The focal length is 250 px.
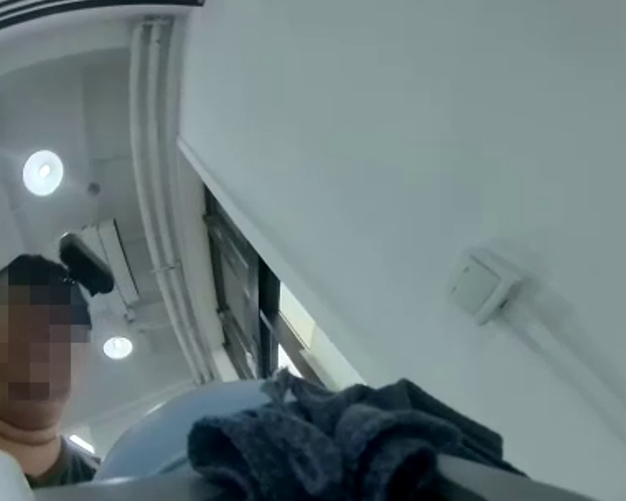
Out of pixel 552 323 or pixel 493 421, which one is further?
pixel 493 421

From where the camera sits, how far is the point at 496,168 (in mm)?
287

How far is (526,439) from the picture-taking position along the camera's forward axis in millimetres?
232

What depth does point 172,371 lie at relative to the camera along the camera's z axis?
482.6cm

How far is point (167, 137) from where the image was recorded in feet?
9.445

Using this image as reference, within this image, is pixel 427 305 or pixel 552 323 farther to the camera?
pixel 427 305

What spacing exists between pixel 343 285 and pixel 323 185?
9.94 inches

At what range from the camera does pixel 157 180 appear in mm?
3074

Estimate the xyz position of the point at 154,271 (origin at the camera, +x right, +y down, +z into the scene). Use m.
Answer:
(-2.456, 0.213, 3.645)

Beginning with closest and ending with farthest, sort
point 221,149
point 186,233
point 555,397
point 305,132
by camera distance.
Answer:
point 555,397, point 305,132, point 221,149, point 186,233

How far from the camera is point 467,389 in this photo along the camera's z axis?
13.26 inches

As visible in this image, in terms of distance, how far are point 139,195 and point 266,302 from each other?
98.15 inches

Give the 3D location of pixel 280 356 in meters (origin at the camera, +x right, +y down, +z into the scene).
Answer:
(-0.323, 0.973, 2.183)

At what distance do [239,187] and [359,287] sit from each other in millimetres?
850

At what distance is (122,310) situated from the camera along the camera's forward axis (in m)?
3.864

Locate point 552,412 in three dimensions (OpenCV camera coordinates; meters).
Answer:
(0.348, 0.217, 0.206)

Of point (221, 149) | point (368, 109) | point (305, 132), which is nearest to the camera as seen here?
point (368, 109)

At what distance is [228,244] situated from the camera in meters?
2.853

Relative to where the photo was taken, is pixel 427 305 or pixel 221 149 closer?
pixel 427 305

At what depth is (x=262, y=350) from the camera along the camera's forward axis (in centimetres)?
232.5

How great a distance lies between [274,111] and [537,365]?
3.059ft

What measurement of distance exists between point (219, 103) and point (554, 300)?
1.608 meters

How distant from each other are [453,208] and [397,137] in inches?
6.53
